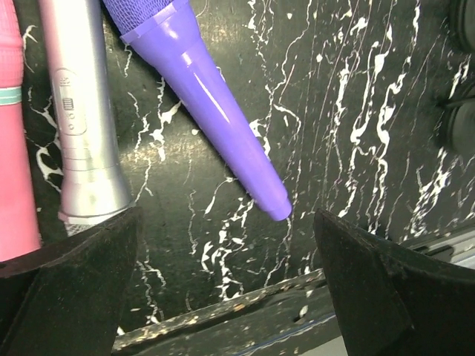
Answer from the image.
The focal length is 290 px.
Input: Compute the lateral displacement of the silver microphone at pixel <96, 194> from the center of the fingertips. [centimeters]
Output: left by 8.6
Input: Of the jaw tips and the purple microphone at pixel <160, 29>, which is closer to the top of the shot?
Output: The purple microphone at pixel <160, 29>.
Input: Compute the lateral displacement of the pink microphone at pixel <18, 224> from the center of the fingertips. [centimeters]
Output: left by 13.6
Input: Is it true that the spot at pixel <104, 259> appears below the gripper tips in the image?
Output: Yes.
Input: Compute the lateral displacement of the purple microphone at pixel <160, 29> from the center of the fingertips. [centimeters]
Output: left by 3.9
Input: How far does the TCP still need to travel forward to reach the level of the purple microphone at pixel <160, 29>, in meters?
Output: 0.091
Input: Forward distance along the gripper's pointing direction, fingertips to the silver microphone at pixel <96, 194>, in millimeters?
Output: 31
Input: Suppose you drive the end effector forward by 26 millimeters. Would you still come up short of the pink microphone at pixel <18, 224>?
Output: No.
